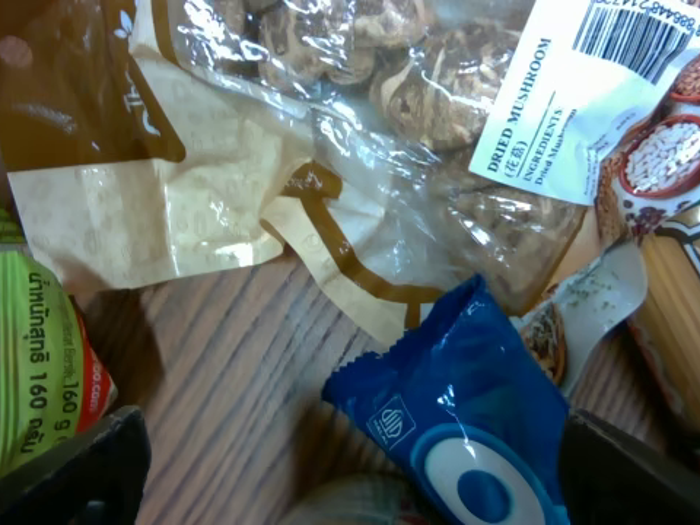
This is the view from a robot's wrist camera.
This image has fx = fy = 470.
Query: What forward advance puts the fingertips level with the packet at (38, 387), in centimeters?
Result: Approximately 3.1 centimeters.
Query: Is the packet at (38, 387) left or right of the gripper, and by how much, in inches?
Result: 3.4 inches to the left or so.
